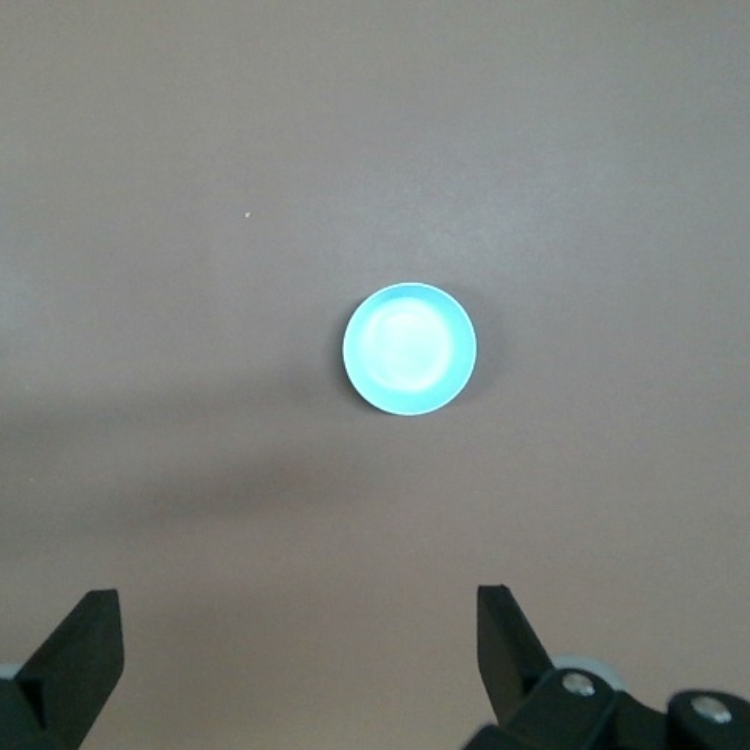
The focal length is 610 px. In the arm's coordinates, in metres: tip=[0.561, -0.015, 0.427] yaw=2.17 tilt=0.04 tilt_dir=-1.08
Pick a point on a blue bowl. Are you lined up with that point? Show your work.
Blue bowl: at (410, 335)
Spot straight below the gripper: (342, 389)
Offset right in the picture ≈ 0.064 m
Offset up in the picture ≈ 0.053 m
Picture right, in the arm's axes = (cos(yaw), sin(yaw)) = (cos(2.17), sin(2.17)) = (-0.564, 0.826)
Picture up, in the arm's axes = (-sin(yaw), cos(yaw)) = (-0.826, -0.564)
Move = offset right * picture right + offset up * picture up = 0.064 * (-0.564, 0.826) + 0.053 * (-0.826, -0.564) = (-0.080, 0.023) m
Goal = tip + move = (0.561, -0.015) + (-0.080, 0.023) = (0.481, 0.008) m
Length of the move = sqrt((-0.080)^2 + 0.023^2) = 0.083 m
Lined up (within 0.02 m)? 0.083 >= 0.02, so no
